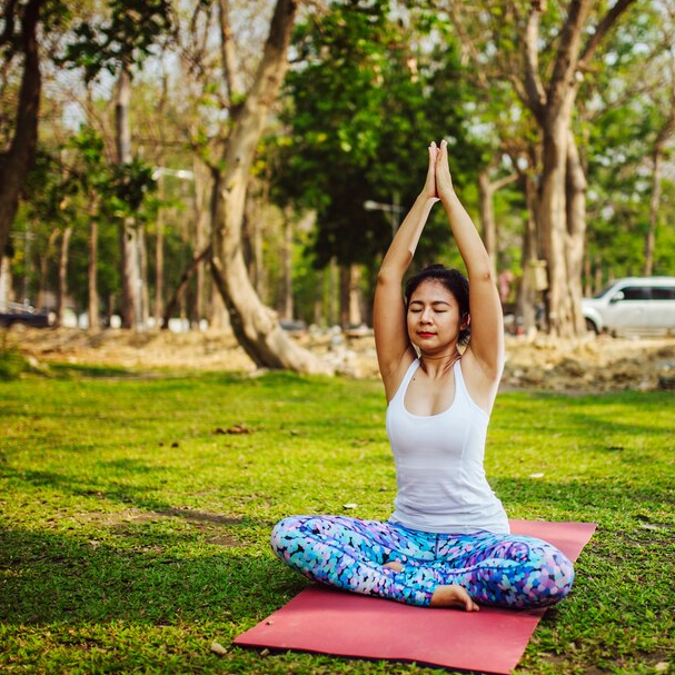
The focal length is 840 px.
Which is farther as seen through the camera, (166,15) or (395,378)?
(166,15)

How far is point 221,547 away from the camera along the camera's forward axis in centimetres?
442

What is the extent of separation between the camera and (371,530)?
3669 millimetres

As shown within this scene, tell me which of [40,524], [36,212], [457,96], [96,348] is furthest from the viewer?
[457,96]

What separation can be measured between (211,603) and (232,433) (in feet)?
16.9

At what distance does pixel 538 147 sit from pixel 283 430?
18.0m

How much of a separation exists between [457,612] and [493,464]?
12.1 ft

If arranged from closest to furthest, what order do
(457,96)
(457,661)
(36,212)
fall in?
(457,661) → (36,212) → (457,96)

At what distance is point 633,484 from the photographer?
5908 millimetres

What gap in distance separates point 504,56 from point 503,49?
0.52 meters

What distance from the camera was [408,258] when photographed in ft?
12.7

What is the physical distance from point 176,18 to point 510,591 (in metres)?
11.9

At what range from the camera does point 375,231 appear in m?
32.6

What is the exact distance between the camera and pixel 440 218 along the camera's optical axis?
32014 mm

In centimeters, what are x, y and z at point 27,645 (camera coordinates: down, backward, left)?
(113, -307, 113)

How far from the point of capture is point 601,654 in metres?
2.94

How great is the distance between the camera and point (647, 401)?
11.2 metres

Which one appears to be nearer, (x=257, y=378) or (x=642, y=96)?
(x=257, y=378)

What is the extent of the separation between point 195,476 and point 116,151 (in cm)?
1840

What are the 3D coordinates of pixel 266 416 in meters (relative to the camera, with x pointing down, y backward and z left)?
(0.94, -9.95, 0.84)

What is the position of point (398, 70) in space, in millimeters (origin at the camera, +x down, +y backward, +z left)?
(-8717, -27329, -1998)

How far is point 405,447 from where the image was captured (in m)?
3.62

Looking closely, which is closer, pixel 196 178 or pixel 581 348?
pixel 581 348
